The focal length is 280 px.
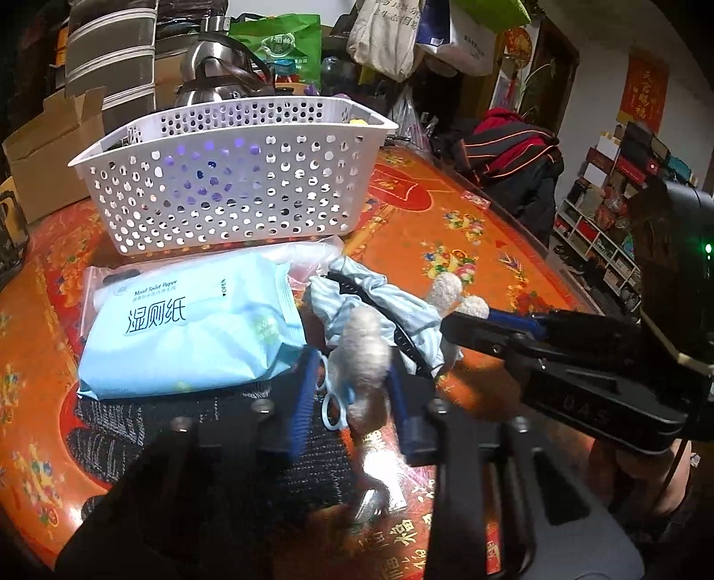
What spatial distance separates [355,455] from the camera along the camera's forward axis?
13.7 centimetres

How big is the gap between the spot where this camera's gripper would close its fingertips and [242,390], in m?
0.062

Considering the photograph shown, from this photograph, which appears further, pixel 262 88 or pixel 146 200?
pixel 262 88

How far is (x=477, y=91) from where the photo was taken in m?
1.514

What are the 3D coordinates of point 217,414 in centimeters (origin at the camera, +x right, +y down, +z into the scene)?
(-7.2, 7.2, 12.5)

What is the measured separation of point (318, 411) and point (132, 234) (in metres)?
0.230

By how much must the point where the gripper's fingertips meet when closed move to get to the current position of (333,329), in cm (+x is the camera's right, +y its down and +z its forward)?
(-0.8, -0.9, 1.7)

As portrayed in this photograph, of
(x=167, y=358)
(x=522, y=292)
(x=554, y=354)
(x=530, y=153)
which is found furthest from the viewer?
(x=530, y=153)

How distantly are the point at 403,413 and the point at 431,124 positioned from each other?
0.981 meters

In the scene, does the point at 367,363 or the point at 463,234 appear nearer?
the point at 367,363

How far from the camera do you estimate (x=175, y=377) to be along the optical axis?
11.1cm

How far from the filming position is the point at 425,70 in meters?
0.726

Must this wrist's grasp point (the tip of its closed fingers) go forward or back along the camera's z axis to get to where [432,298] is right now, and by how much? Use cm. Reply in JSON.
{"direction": "forward", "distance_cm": 3.3}

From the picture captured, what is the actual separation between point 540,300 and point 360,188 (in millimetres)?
234

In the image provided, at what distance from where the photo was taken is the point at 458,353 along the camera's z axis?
0.523 ft

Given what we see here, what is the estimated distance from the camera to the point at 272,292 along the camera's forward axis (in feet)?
0.507

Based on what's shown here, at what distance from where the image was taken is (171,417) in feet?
0.381

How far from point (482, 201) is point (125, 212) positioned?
50.6 cm

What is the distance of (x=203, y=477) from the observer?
0.177ft

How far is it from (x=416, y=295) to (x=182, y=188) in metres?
0.220

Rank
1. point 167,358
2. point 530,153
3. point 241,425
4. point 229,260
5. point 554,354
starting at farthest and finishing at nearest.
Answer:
1. point 530,153
2. point 229,260
3. point 167,358
4. point 554,354
5. point 241,425

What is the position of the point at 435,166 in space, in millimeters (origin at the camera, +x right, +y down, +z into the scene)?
(181, -243, 523)

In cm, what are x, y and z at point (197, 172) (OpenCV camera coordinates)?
(-11.7, -8.4, 17.6)

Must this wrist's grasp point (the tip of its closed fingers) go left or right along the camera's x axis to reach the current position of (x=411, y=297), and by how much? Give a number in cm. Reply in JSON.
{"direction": "right", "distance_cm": 3.8}

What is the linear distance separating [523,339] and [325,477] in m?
0.114

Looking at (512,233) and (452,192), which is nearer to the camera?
(512,233)

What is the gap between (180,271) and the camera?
0.512 ft
